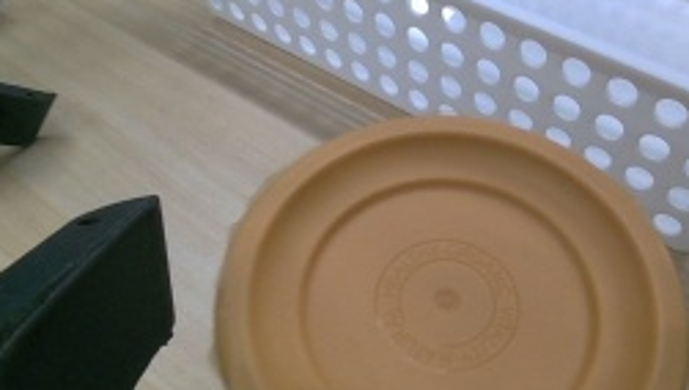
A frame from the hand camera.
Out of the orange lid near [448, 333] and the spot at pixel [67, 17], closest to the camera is the orange lid near [448, 333].
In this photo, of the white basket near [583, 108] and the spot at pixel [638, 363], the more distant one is the white basket near [583, 108].
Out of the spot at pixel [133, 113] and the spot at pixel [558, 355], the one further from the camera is the spot at pixel [133, 113].
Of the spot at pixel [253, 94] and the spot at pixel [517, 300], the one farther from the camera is the spot at pixel [253, 94].
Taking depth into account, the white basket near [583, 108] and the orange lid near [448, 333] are 0.10 metres apart.
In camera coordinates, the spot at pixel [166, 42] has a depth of 0.29 metres.
